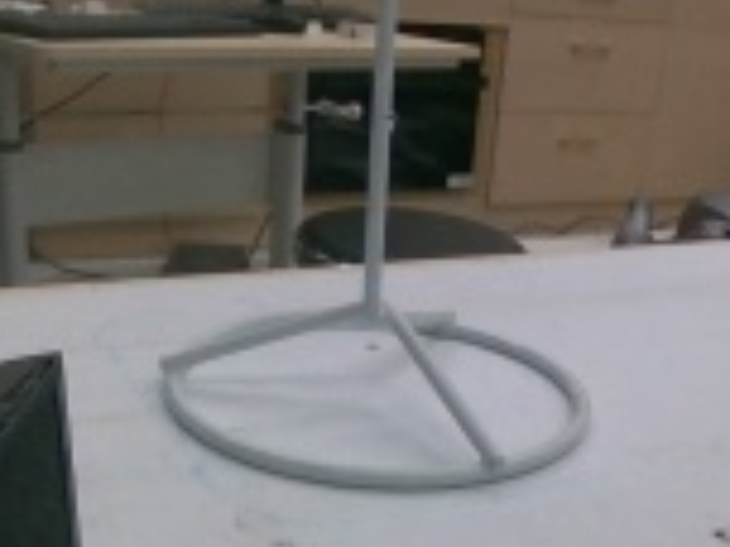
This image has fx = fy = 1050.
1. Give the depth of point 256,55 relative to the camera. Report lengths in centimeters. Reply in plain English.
Estimated at 156cm.
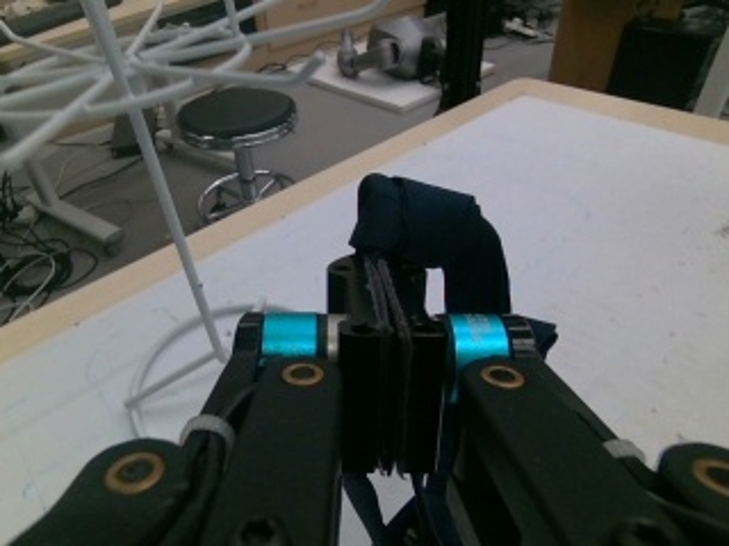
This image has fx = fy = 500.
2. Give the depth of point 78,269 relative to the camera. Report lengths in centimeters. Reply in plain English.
Estimated at 150cm.
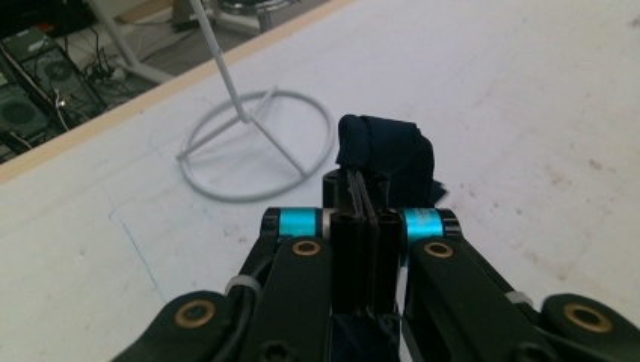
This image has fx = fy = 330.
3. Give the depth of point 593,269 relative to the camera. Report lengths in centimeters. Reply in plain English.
Estimated at 19cm.
